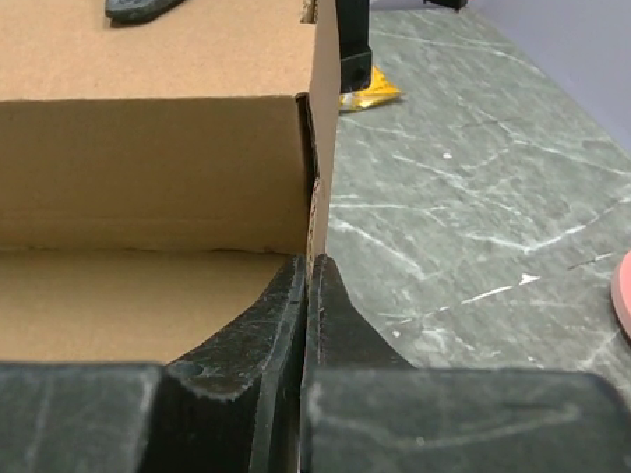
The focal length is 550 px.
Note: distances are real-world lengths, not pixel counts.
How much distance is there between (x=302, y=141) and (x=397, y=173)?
475mm

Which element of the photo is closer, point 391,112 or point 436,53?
point 391,112

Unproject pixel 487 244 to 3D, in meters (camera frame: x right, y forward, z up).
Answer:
(0.177, 0.560, -0.008)

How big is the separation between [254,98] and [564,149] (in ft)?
2.17

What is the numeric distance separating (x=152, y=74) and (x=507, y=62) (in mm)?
789

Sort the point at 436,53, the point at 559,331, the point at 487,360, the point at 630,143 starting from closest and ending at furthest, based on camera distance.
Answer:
the point at 487,360 → the point at 559,331 → the point at 630,143 → the point at 436,53

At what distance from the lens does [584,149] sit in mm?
702

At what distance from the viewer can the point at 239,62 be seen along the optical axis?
14.0 cm

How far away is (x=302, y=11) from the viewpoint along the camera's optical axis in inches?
6.17

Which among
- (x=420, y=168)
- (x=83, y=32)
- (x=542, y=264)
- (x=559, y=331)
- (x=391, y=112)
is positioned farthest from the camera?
(x=391, y=112)

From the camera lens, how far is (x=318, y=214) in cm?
15.5

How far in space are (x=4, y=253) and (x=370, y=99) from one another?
544mm

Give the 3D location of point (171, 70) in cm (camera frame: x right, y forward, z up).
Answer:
(-3.7, 13.9, 4.3)

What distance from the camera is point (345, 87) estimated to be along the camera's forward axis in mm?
267

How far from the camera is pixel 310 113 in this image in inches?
5.31

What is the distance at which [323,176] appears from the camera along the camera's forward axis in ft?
0.52

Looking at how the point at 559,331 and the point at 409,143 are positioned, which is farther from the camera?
the point at 409,143

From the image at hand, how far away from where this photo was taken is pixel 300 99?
131mm

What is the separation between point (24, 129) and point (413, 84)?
64.5cm

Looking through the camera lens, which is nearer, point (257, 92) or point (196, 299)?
point (257, 92)

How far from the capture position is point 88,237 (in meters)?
0.17

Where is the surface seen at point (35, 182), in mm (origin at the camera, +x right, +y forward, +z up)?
(-79, 156, 16)

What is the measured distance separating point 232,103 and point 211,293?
0.204 ft
